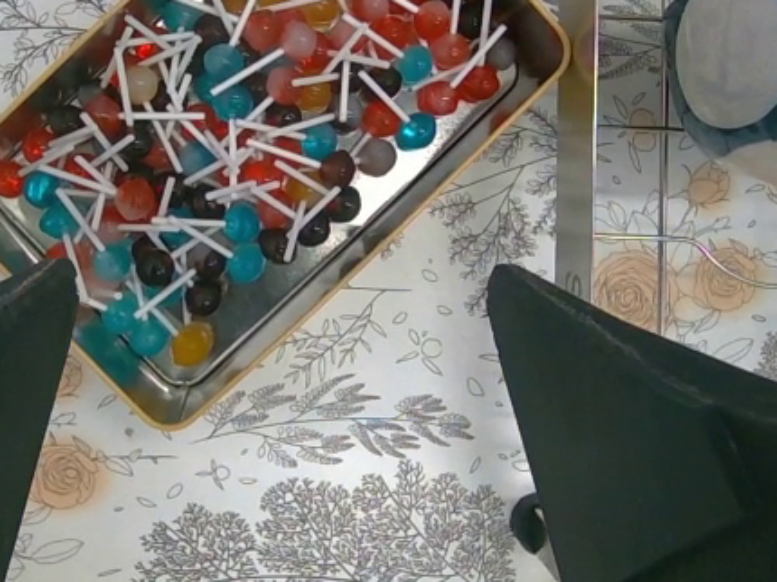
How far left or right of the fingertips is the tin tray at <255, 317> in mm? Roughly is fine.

Close to 11 millimetres left.

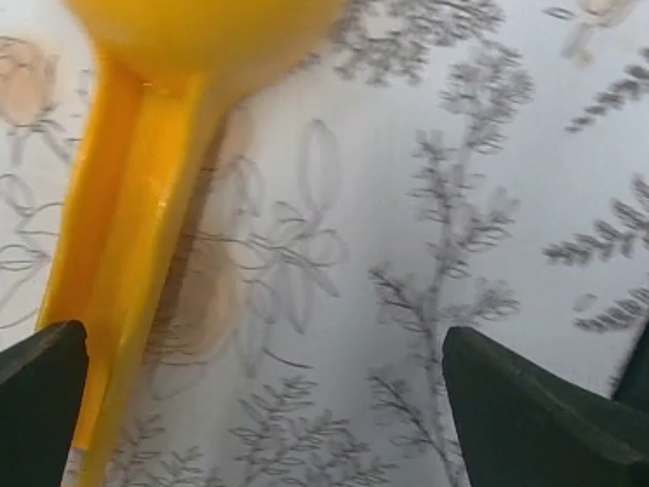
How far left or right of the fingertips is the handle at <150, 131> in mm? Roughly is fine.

Close to 24 millimetres left.

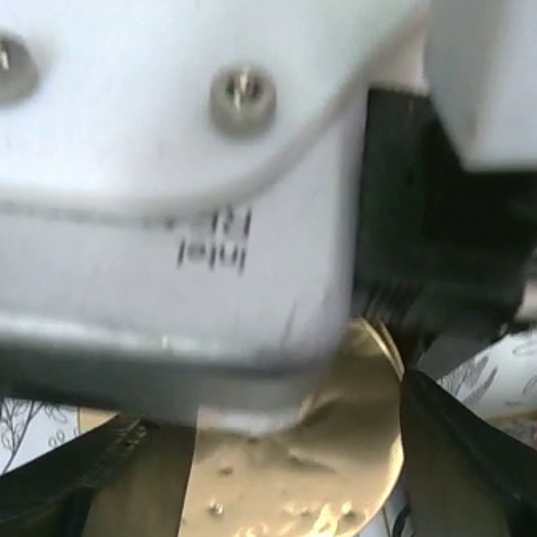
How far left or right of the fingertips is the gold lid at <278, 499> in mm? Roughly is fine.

Close to 4 millimetres left.

